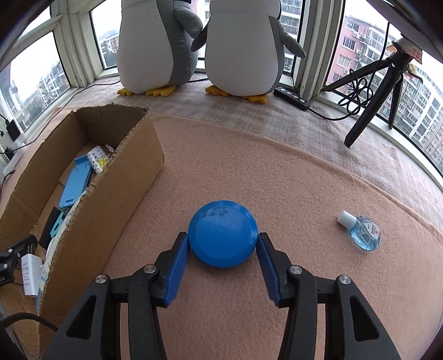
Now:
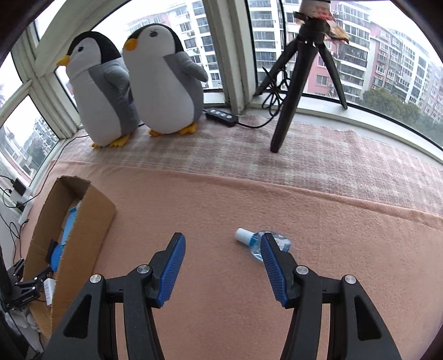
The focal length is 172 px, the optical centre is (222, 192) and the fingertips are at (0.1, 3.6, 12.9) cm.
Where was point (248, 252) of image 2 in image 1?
[348, 237]
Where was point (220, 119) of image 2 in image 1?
[293, 100]
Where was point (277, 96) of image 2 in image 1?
[358, 99]
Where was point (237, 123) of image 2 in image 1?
[310, 110]
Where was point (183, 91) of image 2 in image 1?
[274, 58]
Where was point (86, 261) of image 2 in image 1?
[106, 236]
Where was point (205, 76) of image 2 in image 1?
[300, 51]
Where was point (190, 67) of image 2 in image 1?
[289, 38]
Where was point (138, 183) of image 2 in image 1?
[199, 138]
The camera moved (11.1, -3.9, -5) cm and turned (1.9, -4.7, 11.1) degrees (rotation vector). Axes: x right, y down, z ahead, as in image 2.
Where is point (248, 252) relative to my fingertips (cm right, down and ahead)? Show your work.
Same point in image 1: (348, 237)
Lens distortion: too large to triangulate
Estimated depth ≈ 16.7 cm
Right of the camera ≈ 2.7 cm
Down from the camera ≈ 6.2 cm
Offset = (right, down, depth) - fingertips = (2.7, 6.2, 16.7) - (0.1, 3.6, 12.9) = (2.6, 2.6, 3.8) cm
Would closing now pinch that exact spot? no
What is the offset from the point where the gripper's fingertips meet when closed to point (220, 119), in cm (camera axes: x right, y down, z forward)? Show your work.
Same point in image 1: (293, 100)
Lens distortion: too large to triangulate
Estimated depth ≈ 28.9 cm
Right of the camera ≈ -0.3 cm
Down from the camera ≈ -13.2 cm
Offset = (right, down, depth) - fingertips = (-0.3, -13.2, 28.9) - (0.1, 3.6, 12.9) = (-0.4, -16.8, 16.0) cm
Would closing now pinch that exact spot? no
